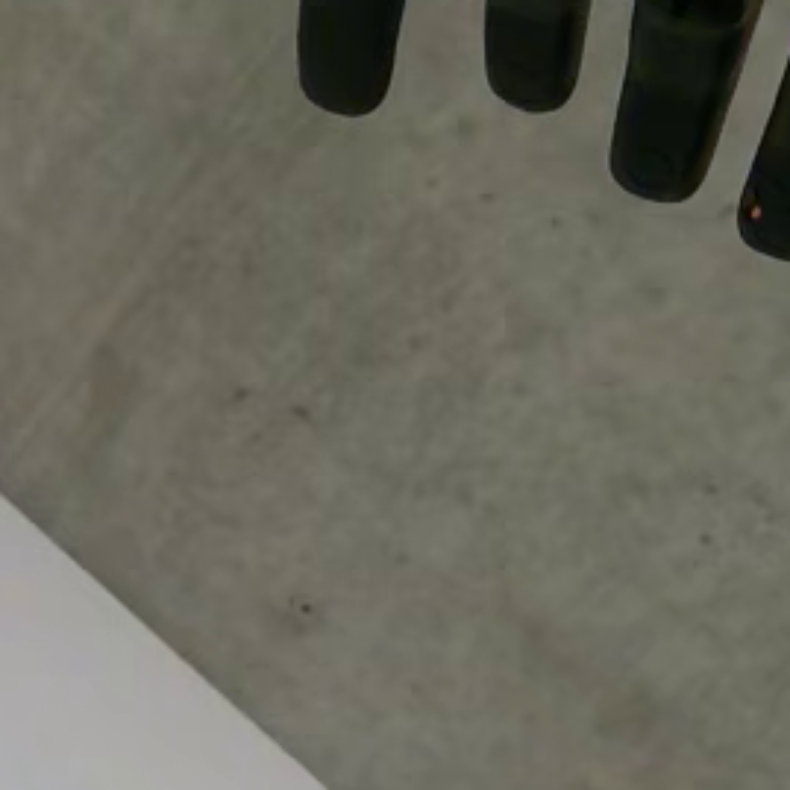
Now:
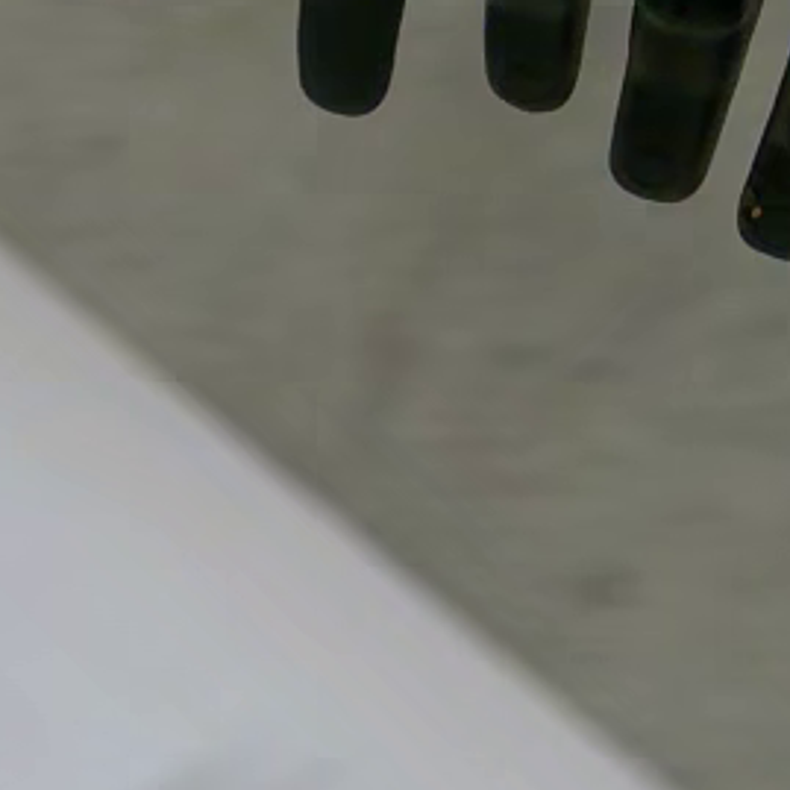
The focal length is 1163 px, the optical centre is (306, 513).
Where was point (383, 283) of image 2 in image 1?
[108, 318]
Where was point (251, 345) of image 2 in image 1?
out of view
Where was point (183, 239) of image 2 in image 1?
out of view
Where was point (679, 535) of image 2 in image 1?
[366, 573]
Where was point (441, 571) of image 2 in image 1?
[152, 594]
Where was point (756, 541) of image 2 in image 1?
[431, 581]
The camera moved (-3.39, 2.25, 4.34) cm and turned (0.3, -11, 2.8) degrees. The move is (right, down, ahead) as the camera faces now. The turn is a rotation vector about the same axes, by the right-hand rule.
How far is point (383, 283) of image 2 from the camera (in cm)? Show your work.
In image 1: (108, 318)
Lens distortion: small
With the camera's turn undone = (108, 318) rotated by (-0.3, 11, -2.8) degrees = (324, 331)
Parallax in x = 324 − 383 = -59 px
Pixels from centre = 324 − 306 = 18 px
Depth = (focal length × move right − pixels from centre × move ahead) ÷ parallax = (1163 × (-3.39) − 18 × 4.34) ÷ (-59) = (-3942.57 − 78.12) ÷ (-59) = -4020.69 ÷ (-59) = 68.1 cm
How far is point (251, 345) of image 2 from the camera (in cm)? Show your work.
In image 1: out of view, so can't triangulate
Depth ≈ 72.4 cm
